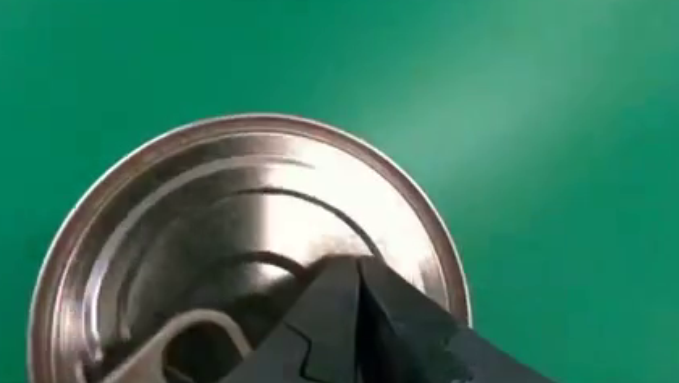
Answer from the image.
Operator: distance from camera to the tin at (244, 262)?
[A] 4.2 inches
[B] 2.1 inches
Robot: A
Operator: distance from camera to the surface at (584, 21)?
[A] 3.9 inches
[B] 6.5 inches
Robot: B
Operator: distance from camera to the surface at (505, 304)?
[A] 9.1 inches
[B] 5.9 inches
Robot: B
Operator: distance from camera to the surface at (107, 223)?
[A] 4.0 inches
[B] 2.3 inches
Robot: A
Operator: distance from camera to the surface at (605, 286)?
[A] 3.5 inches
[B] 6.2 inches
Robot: B
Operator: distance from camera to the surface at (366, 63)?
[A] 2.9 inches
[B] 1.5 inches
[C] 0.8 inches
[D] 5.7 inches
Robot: D
